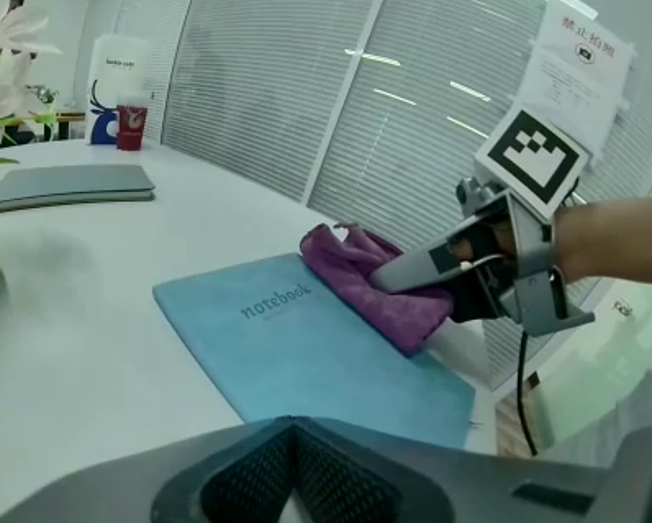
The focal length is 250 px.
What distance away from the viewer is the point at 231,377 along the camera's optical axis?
0.369ft

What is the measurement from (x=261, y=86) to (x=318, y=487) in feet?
4.14

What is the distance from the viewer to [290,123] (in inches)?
37.49

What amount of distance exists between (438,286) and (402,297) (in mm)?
36

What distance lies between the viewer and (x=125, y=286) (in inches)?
5.57

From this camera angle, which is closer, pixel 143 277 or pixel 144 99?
pixel 143 277

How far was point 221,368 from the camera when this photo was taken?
115 mm

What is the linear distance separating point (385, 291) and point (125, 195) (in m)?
0.32

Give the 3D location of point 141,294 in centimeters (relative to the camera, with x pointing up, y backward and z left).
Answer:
(-2.0, -14.2, 12.7)

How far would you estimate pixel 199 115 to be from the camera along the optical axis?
113.4 cm

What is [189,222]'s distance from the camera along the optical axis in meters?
0.26

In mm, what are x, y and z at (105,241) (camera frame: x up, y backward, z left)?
(24, -173, 196)

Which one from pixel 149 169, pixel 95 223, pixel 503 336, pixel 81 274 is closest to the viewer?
pixel 81 274

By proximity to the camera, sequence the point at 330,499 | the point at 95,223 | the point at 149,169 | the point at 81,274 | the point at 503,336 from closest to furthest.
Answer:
1. the point at 330,499
2. the point at 81,274
3. the point at 95,223
4. the point at 149,169
5. the point at 503,336

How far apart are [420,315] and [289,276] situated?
0.379 ft

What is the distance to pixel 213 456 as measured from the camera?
0.192 feet

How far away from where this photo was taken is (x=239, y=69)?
972mm

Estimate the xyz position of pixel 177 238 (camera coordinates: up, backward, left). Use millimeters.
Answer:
(26, -219, 146)

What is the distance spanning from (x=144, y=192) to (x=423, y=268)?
328 millimetres

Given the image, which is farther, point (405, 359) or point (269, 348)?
point (405, 359)

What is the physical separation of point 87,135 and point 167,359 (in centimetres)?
71.7

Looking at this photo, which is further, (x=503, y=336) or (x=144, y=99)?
(x=503, y=336)

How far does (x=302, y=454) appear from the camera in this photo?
0.277 ft
